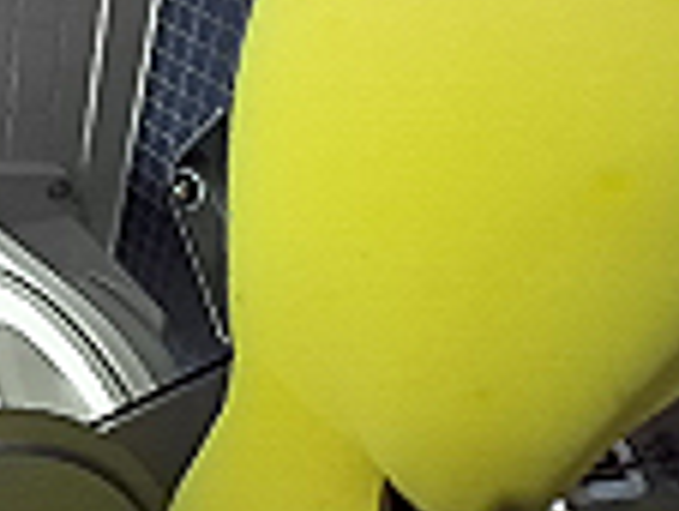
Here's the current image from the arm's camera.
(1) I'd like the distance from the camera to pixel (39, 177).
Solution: 1.016 meters.
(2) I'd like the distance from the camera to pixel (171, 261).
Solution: 1.215 meters.
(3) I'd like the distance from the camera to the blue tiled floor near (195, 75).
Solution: 1.037 meters.
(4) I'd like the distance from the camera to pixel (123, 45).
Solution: 1.032 meters.
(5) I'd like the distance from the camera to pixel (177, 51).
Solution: 1.046 meters.
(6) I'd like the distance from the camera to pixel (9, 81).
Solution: 0.902 meters.
